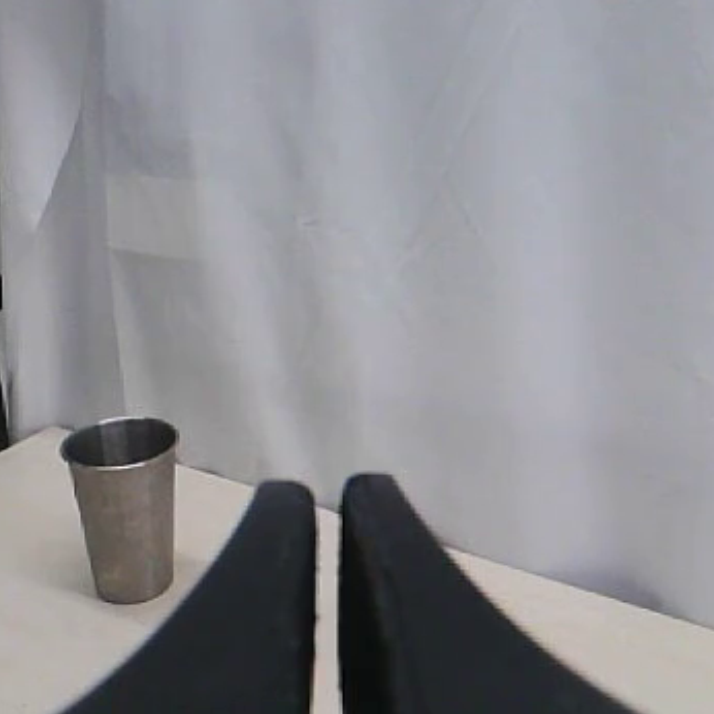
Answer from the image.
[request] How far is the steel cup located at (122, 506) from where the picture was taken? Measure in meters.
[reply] approximately 0.775 m
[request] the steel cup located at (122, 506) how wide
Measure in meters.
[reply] approximately 0.073 m
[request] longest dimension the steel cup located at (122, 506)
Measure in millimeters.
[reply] approximately 150 mm
